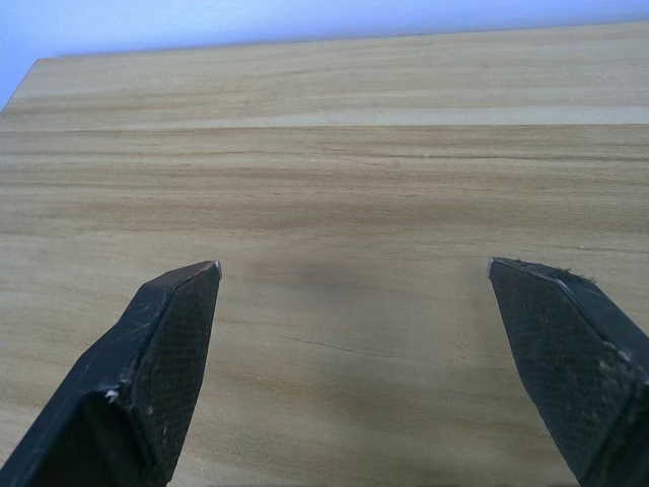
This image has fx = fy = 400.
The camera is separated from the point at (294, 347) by 12.3 centimetres.
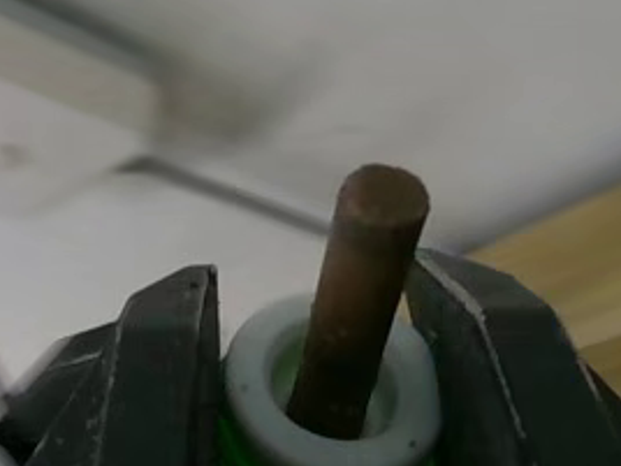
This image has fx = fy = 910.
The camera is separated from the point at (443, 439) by 8.5 centimetres.
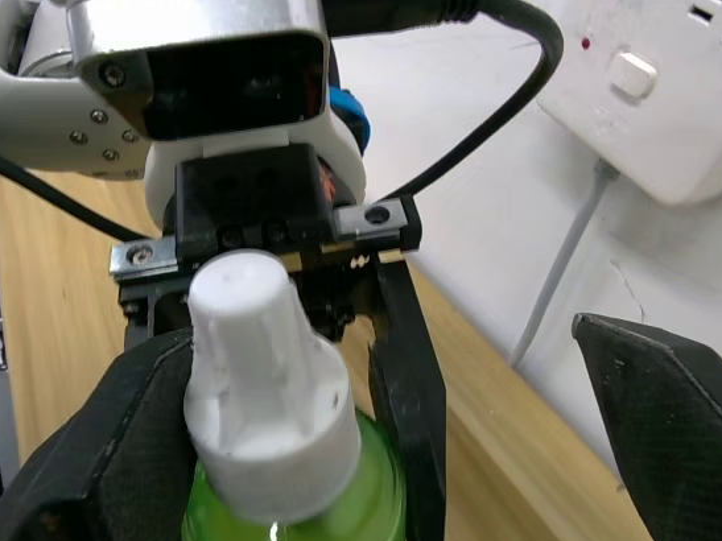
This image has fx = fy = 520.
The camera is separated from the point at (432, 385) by 11.5 centimetres.
